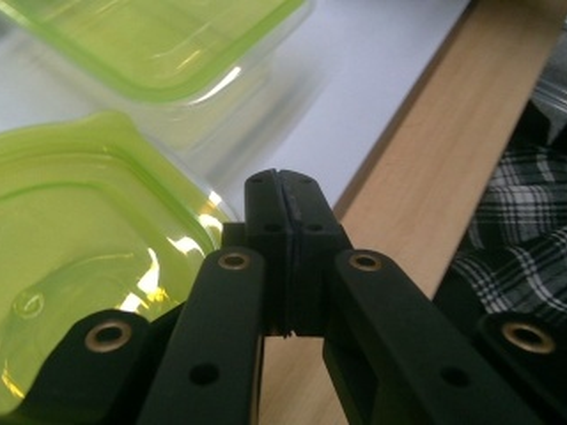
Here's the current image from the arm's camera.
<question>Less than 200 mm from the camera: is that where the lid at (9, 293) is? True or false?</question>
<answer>True.</answer>
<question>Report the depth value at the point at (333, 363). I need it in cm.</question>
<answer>8.1 cm.</answer>
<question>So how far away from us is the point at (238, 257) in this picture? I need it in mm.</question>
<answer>81 mm.</answer>
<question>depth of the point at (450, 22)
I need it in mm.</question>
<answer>265 mm.</answer>
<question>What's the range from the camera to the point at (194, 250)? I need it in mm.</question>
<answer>161 mm.</answer>
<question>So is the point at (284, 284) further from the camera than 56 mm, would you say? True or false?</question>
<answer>True.</answer>
